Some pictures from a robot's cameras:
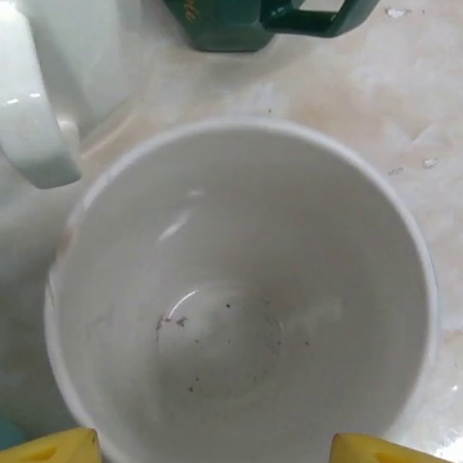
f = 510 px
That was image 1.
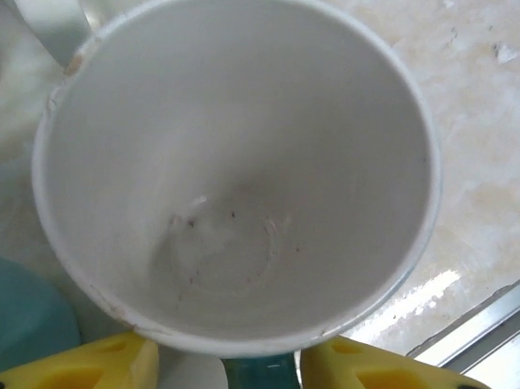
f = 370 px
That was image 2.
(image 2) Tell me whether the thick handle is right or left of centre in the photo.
left
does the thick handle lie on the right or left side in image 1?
left
